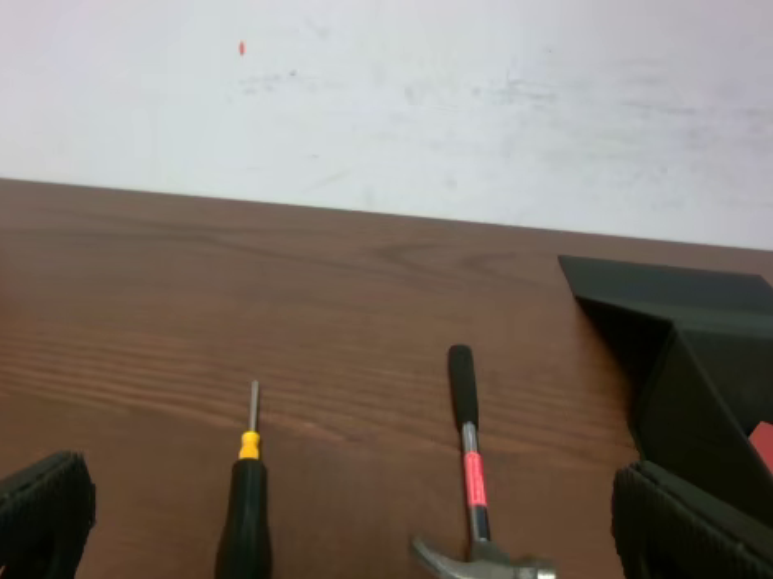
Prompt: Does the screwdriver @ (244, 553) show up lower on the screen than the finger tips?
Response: yes

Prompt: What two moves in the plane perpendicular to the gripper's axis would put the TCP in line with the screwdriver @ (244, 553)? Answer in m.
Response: 0.050 left, 0.138 down

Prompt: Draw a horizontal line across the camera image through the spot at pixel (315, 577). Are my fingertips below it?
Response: no

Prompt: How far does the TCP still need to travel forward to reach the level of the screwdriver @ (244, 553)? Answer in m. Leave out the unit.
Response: 0.095

